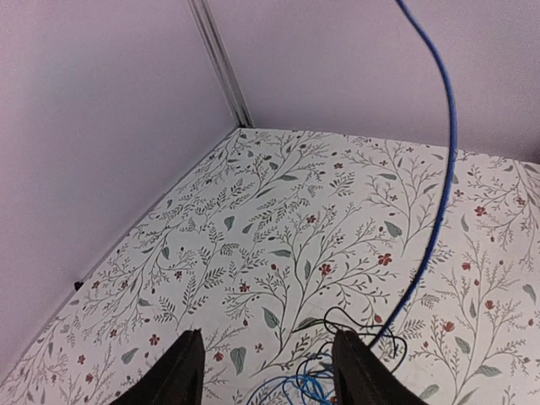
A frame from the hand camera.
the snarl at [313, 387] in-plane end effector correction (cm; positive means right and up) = [4.5, -18.6]
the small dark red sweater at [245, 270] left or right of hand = Not found
